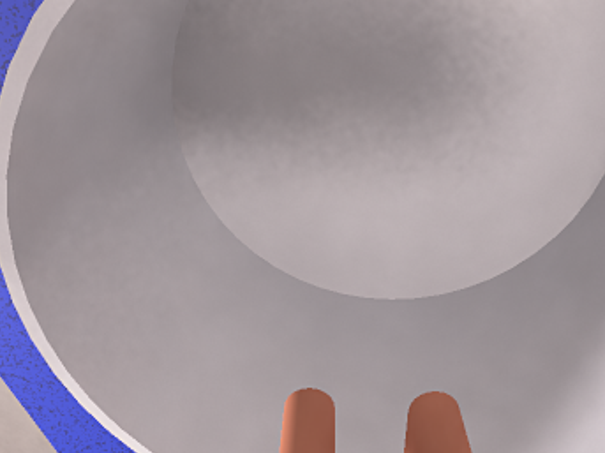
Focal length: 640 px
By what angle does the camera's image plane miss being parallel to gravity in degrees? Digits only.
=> 58
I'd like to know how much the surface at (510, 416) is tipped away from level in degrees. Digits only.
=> 87
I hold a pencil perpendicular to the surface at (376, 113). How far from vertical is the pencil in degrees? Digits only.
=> 0
